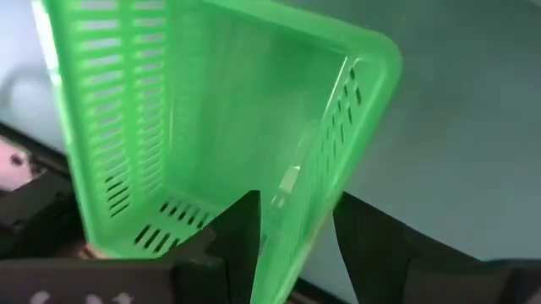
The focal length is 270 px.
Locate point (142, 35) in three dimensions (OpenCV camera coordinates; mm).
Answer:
(-63, -57, 130)

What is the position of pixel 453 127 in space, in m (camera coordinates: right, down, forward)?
(0.085, -0.013, 0.129)

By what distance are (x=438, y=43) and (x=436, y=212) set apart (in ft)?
0.30

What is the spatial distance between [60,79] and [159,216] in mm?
102

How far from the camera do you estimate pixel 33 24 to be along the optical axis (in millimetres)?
162

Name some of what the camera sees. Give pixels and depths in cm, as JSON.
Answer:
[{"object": "green basket", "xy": [203, 127], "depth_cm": 16.4}]

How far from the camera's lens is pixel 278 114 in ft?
0.48

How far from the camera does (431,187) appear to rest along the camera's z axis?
148 millimetres

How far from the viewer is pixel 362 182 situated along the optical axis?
0.16 m

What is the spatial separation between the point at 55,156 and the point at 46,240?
66mm

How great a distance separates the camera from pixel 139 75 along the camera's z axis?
13.8 centimetres

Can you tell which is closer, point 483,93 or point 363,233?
point 363,233

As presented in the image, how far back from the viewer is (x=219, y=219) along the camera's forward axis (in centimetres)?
7.9

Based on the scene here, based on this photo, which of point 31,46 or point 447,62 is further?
point 31,46

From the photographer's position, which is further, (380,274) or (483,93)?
(483,93)

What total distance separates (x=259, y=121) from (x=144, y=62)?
0.07 metres

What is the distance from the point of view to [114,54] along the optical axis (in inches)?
4.80

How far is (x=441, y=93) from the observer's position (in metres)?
0.12
